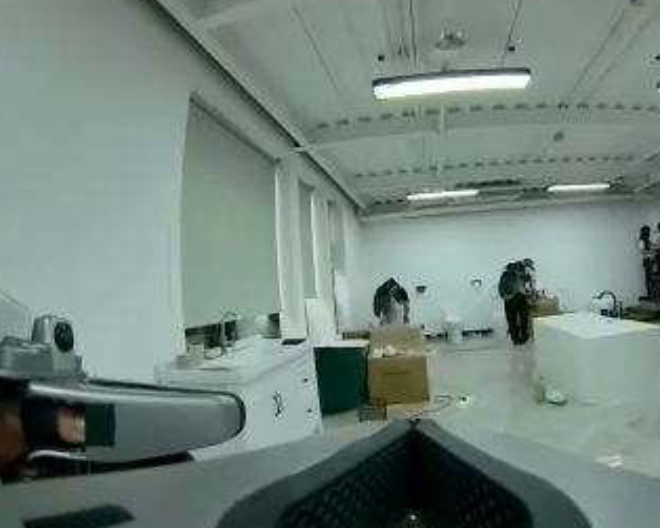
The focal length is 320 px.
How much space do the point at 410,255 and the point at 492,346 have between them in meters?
1.892

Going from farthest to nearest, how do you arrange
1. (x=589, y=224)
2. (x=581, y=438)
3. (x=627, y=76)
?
(x=589, y=224), (x=627, y=76), (x=581, y=438)

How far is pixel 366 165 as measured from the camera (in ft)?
14.615

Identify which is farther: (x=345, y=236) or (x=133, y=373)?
(x=345, y=236)

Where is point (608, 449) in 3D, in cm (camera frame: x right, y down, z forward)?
(153.4, 111.6, 118.8)

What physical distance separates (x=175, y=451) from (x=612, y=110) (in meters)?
4.112

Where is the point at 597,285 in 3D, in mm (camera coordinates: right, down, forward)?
(3985, 328, 3605)

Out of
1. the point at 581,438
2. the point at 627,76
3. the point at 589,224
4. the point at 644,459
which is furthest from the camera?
the point at 589,224

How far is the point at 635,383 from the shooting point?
1617 millimetres

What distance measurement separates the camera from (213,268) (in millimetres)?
2333

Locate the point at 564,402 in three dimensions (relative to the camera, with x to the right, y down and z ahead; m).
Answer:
(1.824, 1.160, 1.934)

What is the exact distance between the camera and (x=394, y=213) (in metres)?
4.735

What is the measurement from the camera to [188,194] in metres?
2.125

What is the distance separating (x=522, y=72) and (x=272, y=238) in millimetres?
2657

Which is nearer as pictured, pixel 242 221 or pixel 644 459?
pixel 644 459

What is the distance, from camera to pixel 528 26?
1.583 metres

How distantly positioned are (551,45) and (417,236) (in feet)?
10.540

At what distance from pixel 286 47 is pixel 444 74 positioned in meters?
1.171

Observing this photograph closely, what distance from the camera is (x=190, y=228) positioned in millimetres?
2122

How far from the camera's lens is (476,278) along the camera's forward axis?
14.119 ft

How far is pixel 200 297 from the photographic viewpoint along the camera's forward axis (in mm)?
2159

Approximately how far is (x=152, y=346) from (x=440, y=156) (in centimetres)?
388.3
